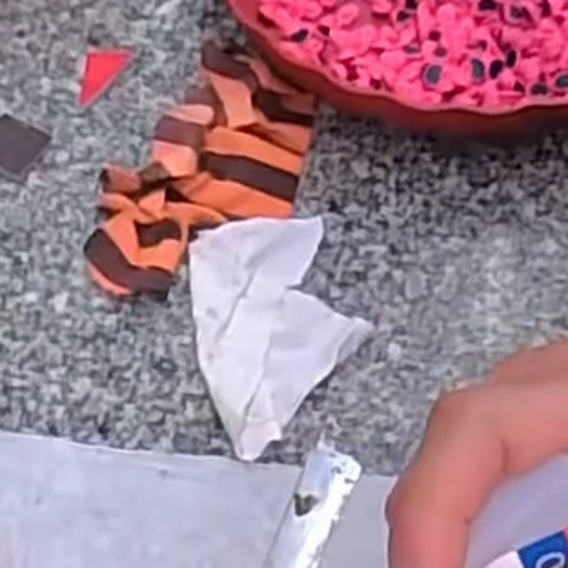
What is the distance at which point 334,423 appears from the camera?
17.34 inches

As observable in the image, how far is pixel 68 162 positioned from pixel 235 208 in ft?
0.285

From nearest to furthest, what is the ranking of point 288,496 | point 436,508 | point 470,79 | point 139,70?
point 436,508 → point 288,496 → point 470,79 → point 139,70

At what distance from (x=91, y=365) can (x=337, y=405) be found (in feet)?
0.350

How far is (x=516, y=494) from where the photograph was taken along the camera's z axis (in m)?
0.202

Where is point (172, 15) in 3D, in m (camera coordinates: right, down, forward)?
(-0.058, -0.139, 0.572)

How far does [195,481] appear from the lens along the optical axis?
42.6 cm

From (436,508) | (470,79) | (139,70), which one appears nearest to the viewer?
(436,508)

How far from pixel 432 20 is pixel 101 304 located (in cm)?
21.6

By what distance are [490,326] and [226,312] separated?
4.54 inches

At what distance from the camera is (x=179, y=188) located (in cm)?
49.4

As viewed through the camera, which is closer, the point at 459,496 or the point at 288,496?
the point at 459,496

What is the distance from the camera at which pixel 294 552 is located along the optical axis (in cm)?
41.0

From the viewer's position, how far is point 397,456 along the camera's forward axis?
432 millimetres

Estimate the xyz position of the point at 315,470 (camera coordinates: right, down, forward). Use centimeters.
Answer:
(1.3, 7.5, 42.7)

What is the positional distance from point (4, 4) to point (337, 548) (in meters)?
0.344

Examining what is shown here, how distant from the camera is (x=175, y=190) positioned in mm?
494

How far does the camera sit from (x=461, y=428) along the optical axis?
0.654ft

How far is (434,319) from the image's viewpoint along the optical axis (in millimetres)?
467

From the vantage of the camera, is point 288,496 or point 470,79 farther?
point 470,79

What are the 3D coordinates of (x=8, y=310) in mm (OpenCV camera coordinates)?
(-121, 12, 475)

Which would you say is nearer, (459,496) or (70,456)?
(459,496)
